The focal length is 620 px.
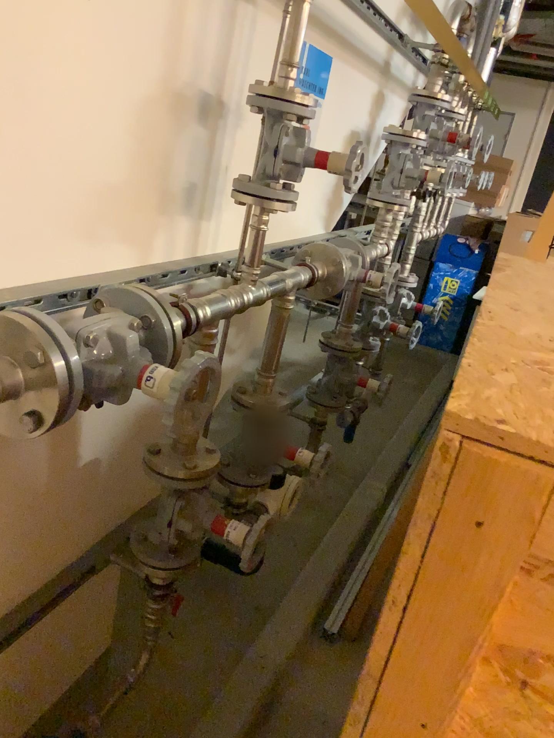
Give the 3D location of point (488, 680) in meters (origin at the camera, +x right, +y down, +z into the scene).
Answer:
(0.16, 0.24, 0.47)

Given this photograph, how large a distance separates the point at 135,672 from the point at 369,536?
3.94 feet

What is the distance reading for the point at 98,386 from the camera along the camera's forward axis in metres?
0.83

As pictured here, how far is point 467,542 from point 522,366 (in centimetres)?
20

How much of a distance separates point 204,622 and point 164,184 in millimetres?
1473

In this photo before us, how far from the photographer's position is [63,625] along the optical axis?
1.49m

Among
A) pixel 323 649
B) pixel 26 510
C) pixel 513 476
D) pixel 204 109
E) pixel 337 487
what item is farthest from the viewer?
pixel 337 487

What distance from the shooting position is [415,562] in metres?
0.46

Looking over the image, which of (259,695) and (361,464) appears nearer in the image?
(259,695)

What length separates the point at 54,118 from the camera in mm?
943

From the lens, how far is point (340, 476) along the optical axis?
3061 mm

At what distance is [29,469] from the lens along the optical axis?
1185mm

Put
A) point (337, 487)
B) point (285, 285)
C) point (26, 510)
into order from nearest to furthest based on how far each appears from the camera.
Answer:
point (26, 510) → point (285, 285) → point (337, 487)

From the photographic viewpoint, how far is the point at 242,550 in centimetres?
173

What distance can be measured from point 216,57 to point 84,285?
585 millimetres

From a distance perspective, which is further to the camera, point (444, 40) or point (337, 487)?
point (337, 487)

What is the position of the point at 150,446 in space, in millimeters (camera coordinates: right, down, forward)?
(-294, 201, 1437)

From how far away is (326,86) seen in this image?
6.24ft

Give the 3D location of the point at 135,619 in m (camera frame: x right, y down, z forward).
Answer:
(-0.36, 0.66, 1.57)

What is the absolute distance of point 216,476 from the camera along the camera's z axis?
1660 mm

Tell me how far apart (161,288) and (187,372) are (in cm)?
39

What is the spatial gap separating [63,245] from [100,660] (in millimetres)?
1178

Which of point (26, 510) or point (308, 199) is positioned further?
point (308, 199)
